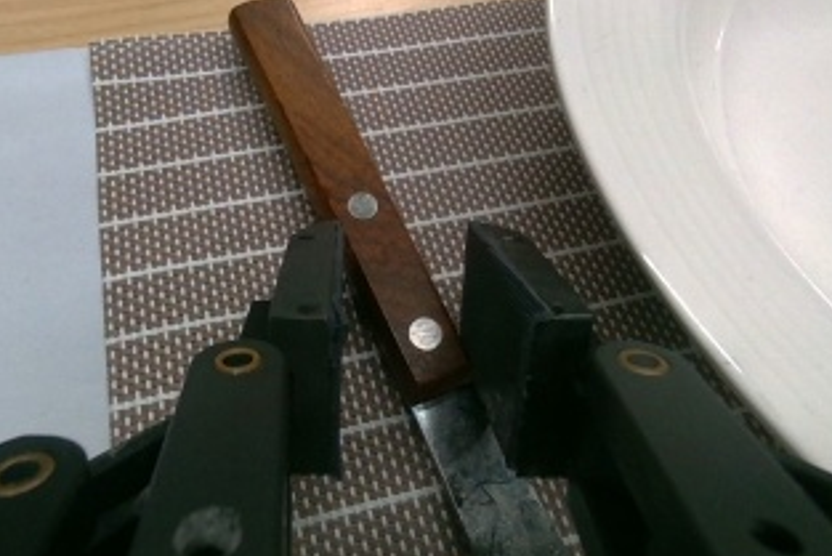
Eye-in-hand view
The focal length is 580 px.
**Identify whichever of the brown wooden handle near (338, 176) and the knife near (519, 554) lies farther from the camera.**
The brown wooden handle.

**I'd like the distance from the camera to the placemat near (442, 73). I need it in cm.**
Around 14.3 cm.

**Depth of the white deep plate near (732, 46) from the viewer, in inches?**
Around 5.2 in.

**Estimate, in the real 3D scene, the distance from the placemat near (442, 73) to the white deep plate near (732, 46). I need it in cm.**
Around 6.6 cm.

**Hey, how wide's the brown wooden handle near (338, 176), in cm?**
Around 1.4 cm.

